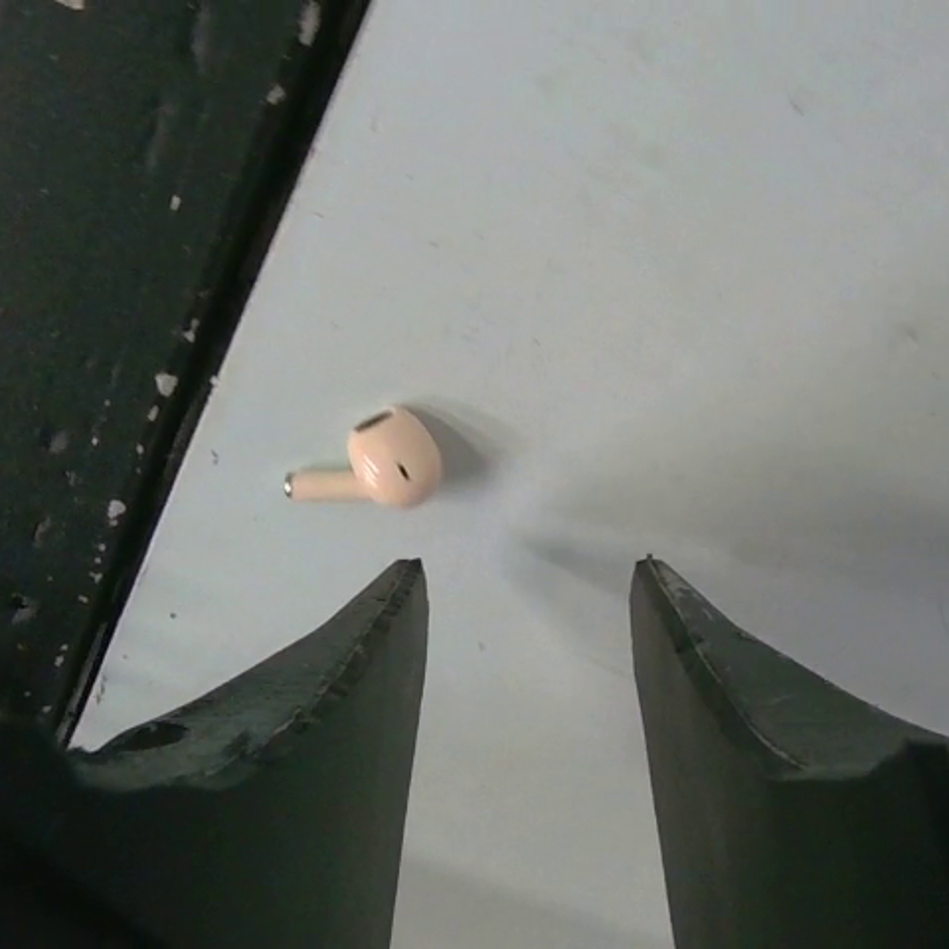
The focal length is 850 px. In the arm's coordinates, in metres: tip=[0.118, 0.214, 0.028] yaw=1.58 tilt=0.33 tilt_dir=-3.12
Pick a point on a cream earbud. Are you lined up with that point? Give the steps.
Cream earbud: pixel (392, 475)
Spot straight below the gripper: (529, 506)
Offset right in the picture: about -0.025 m
Offset up in the picture: about 0.011 m
Picture right, in the arm's axes = (cos(yaw), sin(yaw)) = (cos(1.58), sin(1.58)) = (-0.009, 1.000)
Picture up, in the arm's axes = (-sin(yaw), cos(yaw)) = (-1.000, -0.009)
Move = offset right * picture right + offset up * picture up = -0.025 * (-0.009, 1.000) + 0.011 * (-1.000, -0.009) = (-0.011, -0.025) m
Target = tip + move = (0.118, 0.214) + (-0.011, -0.025) = (0.107, 0.189) m
Distance to move = sqrt((-0.011)^2 + (-0.025)^2) = 0.027 m
Lined up (within 0.02 m)? 0.027 >= 0.02, so no
